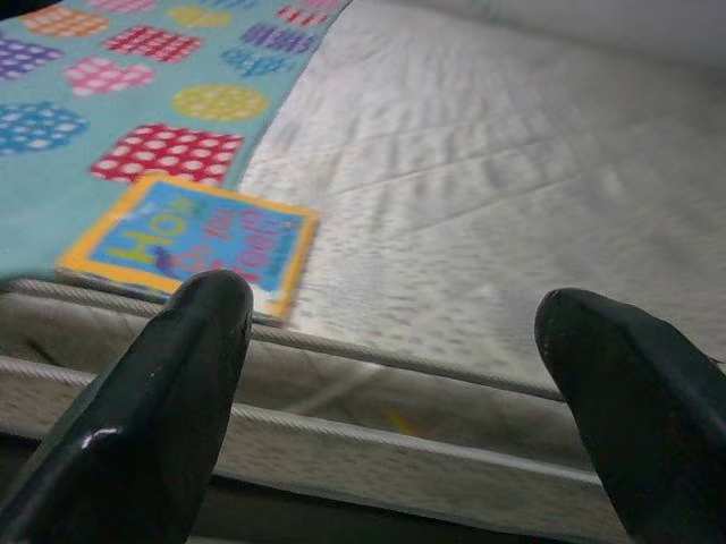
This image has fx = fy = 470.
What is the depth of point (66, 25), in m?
0.782
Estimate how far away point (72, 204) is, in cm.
43.9
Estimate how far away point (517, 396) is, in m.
0.377
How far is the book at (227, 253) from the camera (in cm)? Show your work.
True span ≈ 19.0 cm
Edge pixels: (97, 222), (301, 271)
Apparent span = √((301 − 97)² + (271 − 222)²) = 210 px
Distance from the camera = focal length × true span / apparent span = 470 × 19.0 / 210 = 42.5 cm
